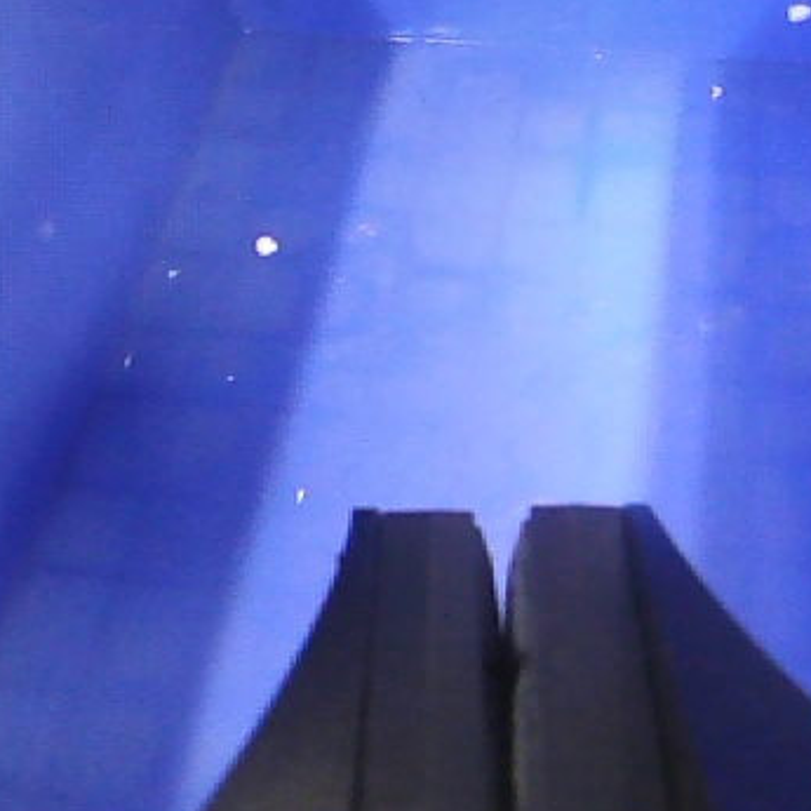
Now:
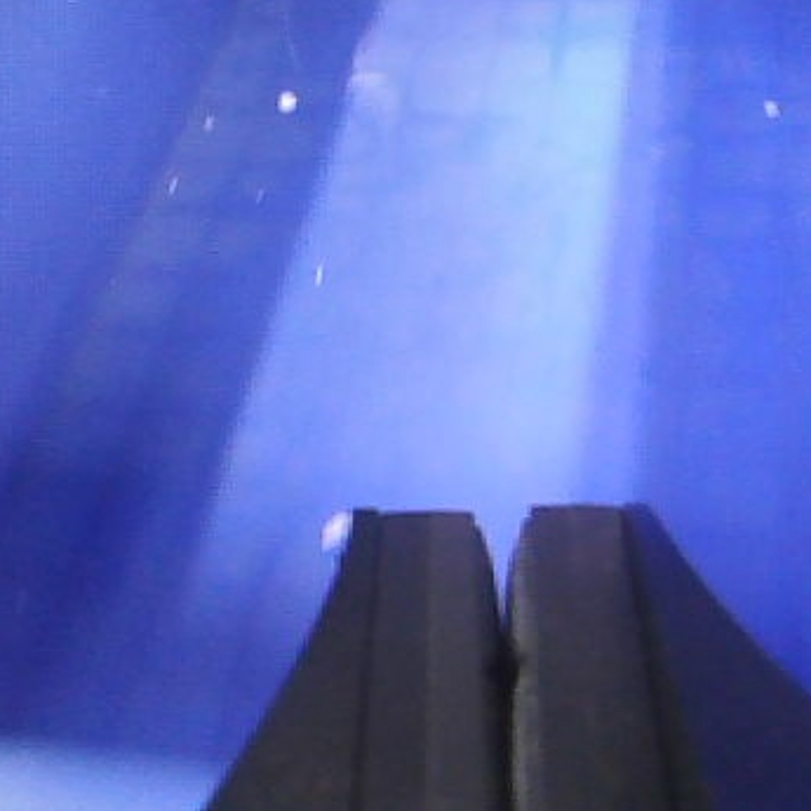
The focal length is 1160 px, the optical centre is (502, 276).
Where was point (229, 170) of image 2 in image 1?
[191, 336]
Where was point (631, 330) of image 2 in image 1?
hidden
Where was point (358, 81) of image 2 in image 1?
[348, 213]
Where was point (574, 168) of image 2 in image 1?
[605, 340]
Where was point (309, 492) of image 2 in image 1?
hidden
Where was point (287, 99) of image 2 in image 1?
[264, 238]
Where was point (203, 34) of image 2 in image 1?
[163, 157]
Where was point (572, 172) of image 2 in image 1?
[603, 347]
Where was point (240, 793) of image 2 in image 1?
on the gripper
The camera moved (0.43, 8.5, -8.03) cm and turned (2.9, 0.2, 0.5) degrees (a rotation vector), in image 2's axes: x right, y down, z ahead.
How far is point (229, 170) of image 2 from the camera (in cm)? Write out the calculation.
In image 1: (191, 336)
Lens distortion: small
With the camera's turn undone = (191, 336) rotated by (-2.9, -0.2, -0.5) degrees = (186, 398)
Shift in y = 398 - 170 = 228 px
Pixels from centre = 398 - 276 = 122 px
Depth = (focal length × move down - pixels from centre × move ahead) / shift = (1160 × 8.5 - 122 × (-8.03)) / 228 = (9860 - (-979.66)) / 228 = 10839.66 / 228 = 47.5 cm
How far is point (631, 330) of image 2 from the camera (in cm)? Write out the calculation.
In image 1: hidden, so can't triangulate
Depth ≈ 41.6 cm
